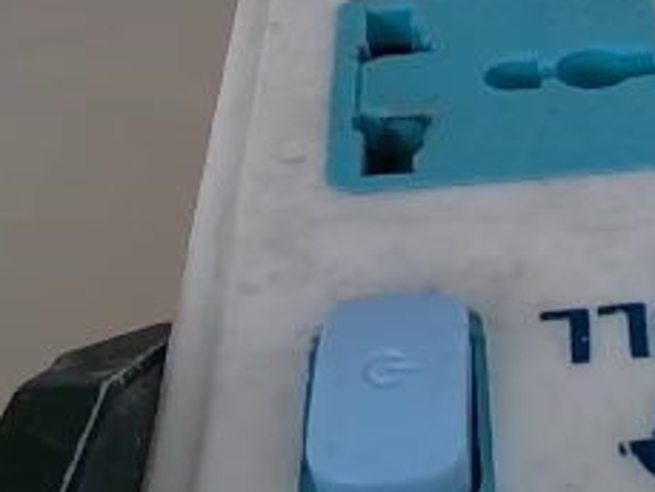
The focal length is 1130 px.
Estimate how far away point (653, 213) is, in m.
0.091
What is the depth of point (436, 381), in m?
0.074
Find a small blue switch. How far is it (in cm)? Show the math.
Location: (390, 461)
Opposite edges: (310, 409), (470, 409)
Size in the image = 470 - 310 = 160 px
Physical size: about 1.0 cm
Depth = focal length * physical size / size in the image = 1130 * 1.0 / 160 = 7.1 cm
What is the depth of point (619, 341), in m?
0.080
